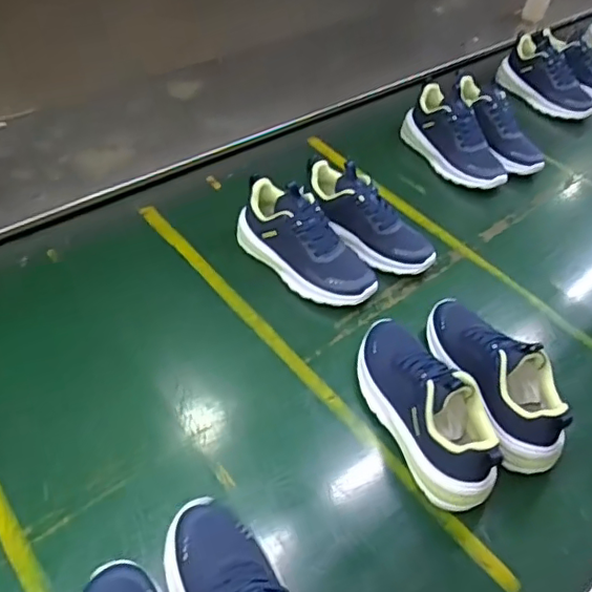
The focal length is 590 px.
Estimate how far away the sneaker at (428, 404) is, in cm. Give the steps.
Opposite edges: (375, 321), (487, 498)
Real size across the view ≈ 22.7 cm
Size in pixels = √((487 − 375)² + (498 − 321)²) = 209 px
Distance from the camera = focal length × real size / size in pixels = 590 × 22.7 / 209 = 64.1 cm
